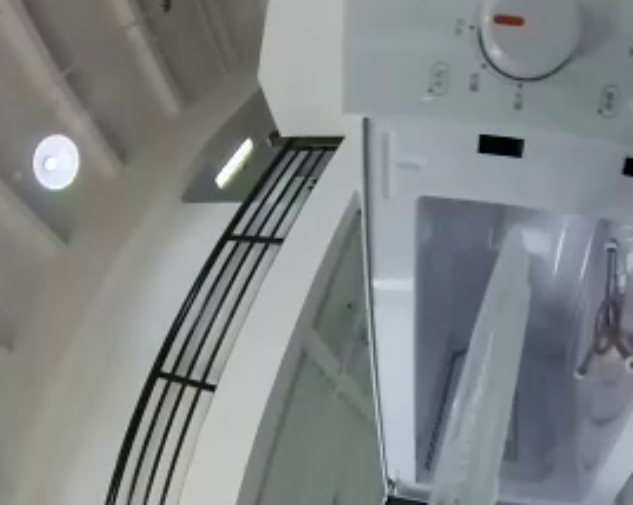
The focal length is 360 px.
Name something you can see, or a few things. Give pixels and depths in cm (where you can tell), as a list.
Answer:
- microwave (572, 71): 12.0 cm
- plate (473, 449)

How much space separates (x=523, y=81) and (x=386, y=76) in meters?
0.057

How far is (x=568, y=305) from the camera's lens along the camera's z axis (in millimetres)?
402

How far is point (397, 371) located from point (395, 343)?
0.083 ft

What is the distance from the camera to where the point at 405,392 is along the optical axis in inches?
9.81

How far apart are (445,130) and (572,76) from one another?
0.070 meters

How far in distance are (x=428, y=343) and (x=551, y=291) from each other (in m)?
0.282

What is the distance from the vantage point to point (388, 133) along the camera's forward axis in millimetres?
195

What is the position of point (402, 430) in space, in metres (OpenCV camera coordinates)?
(0.063, 0.145, 0.265)

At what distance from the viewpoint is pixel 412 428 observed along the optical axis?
26.0cm

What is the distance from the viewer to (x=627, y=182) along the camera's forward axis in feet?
0.464

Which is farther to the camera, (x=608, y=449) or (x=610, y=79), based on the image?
(x=608, y=449)

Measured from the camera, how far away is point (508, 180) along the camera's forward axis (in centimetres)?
17.3

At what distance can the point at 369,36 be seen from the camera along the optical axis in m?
0.154

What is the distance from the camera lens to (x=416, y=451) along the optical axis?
27.1 centimetres

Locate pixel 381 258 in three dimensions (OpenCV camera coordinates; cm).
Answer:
(3.8, 0.3, 22.0)
